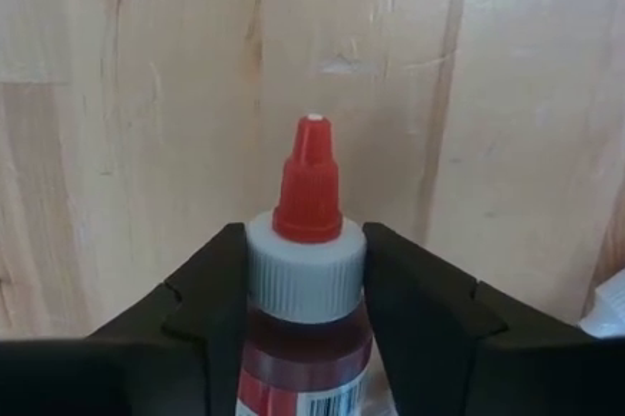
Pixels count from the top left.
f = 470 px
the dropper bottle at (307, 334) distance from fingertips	2.2 cm
